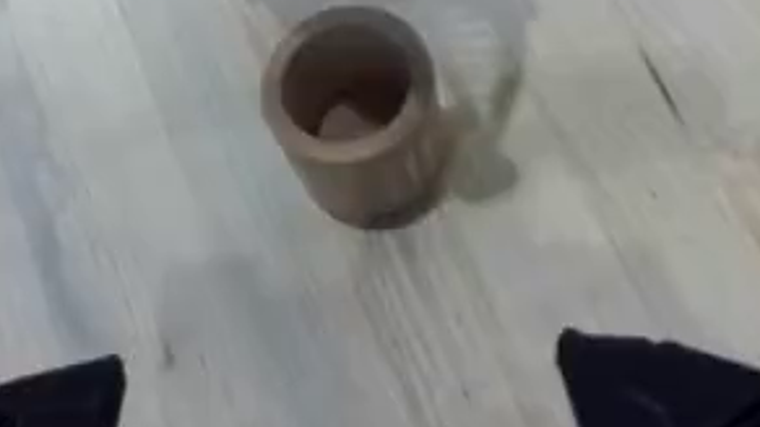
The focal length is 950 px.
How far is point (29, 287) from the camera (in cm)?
37.7
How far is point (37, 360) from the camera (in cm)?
36.7
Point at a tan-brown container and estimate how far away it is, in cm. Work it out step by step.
Position in the image: (383, 186)
Endpoints: (307, 20), (419, 207)
Apparent span = √((419 − 307)² + (207 − 20)²) = 218 px
True span ≈ 7.9 cm
Distance from the camera = focal length × true span / apparent span = 950 × 7.9 / 218 = 34.4 cm
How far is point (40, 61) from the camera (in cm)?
40.6
